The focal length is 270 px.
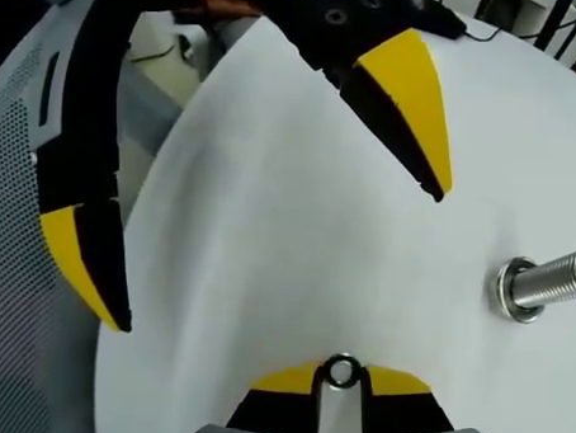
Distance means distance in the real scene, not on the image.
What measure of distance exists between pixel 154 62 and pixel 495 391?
56.10 inches

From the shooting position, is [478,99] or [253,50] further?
[253,50]

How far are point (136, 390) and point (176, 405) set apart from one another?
32 mm

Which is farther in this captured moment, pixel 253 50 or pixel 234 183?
pixel 253 50

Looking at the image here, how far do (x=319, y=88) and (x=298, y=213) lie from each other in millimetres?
102

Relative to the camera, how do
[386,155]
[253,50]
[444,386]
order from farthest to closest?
[253,50]
[386,155]
[444,386]

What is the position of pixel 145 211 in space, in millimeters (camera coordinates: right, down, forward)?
(-97, -6, 164)

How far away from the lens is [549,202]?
122 millimetres

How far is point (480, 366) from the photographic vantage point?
0.315 feet

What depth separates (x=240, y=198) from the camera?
0.506ft

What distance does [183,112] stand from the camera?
19.6 centimetres

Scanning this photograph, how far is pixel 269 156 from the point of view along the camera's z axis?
6.41 inches

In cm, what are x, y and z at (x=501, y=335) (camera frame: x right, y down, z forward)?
(11.3, 6.2, 9.9)

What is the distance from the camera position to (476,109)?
15.9 centimetres

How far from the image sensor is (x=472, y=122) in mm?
155

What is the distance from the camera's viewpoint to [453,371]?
0.10 meters

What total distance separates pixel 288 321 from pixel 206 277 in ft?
0.17
